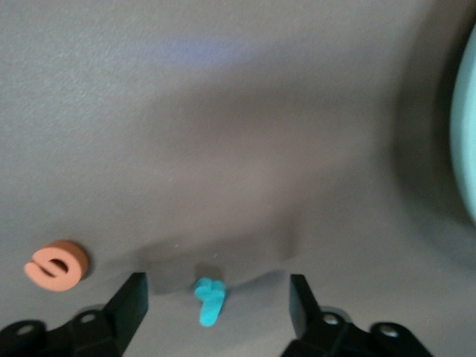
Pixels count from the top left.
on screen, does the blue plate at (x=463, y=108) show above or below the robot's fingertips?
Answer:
Above.
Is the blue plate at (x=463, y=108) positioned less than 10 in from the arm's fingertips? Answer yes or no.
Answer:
Yes.
